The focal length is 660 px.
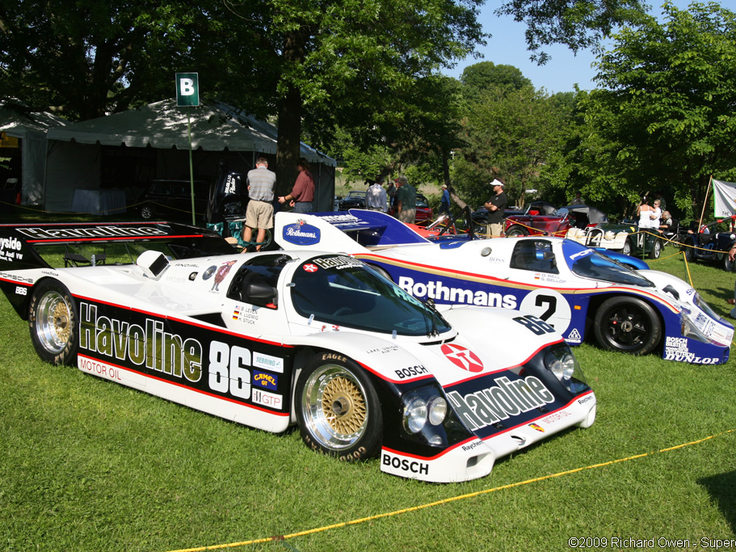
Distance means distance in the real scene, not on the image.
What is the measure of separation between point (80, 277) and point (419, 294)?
414 centimetres

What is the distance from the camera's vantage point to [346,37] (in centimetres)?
1354

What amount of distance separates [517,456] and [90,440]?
2797mm

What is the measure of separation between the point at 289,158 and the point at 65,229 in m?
10.1

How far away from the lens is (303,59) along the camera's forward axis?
15.6 meters

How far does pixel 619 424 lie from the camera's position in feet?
16.4

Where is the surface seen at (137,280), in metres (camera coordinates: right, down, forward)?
(-2.08, 0.04, 5.93)

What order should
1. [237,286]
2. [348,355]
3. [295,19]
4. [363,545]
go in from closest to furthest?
1. [363,545]
2. [348,355]
3. [237,286]
4. [295,19]

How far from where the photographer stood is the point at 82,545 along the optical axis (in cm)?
312

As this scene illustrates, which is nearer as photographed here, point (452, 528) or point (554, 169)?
point (452, 528)

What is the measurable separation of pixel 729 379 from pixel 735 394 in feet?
1.83

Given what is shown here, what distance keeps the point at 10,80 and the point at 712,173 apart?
22651 mm

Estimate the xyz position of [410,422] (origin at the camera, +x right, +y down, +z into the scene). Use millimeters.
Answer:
(244, 850, 3822)

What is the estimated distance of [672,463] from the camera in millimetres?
4302

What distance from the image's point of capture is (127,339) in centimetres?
519

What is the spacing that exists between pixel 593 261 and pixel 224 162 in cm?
1050

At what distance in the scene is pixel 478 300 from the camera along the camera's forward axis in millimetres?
7884

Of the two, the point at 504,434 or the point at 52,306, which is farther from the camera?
the point at 52,306

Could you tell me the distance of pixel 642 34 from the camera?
78.3 ft

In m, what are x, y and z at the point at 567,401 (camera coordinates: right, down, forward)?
(1.43, 0.90, 4.72)

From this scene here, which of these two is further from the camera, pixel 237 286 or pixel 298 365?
pixel 237 286

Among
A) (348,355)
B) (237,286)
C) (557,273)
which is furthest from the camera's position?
(557,273)

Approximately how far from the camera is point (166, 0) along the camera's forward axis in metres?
14.2
